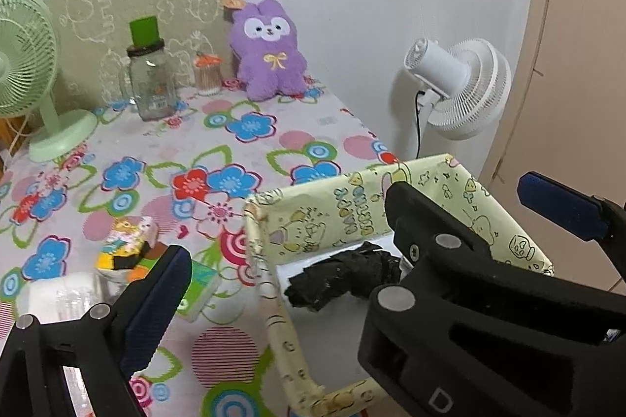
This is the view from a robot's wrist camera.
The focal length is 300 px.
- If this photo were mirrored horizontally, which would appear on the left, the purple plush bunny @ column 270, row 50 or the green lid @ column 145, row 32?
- the purple plush bunny
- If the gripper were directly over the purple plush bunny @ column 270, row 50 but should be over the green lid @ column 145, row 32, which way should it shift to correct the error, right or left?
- left
